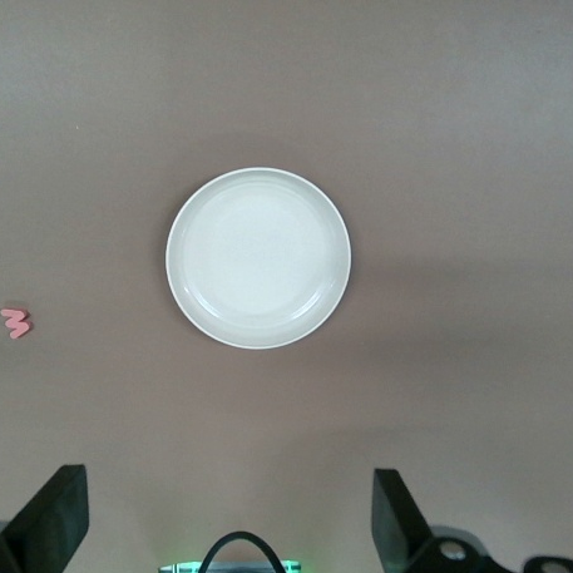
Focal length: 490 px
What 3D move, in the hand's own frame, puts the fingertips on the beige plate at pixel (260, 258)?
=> right: 0.8cm, up: 6.4cm, forward: 38.7cm
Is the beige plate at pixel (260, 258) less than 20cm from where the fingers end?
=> no
